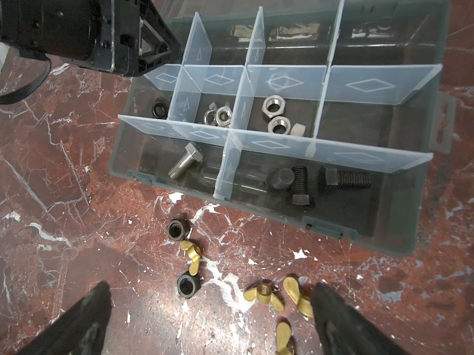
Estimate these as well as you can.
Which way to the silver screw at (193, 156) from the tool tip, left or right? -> left
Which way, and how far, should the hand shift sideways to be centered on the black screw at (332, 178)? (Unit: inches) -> 4.6 in to the right
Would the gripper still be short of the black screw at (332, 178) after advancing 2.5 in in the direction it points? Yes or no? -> yes
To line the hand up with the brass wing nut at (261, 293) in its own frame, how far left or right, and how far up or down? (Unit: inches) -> 2.1 in to the right / 3.8 in down
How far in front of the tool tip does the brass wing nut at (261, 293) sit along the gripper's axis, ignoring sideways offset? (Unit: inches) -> 2.7 in
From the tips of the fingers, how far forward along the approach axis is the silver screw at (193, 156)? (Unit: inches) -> 6.4 in
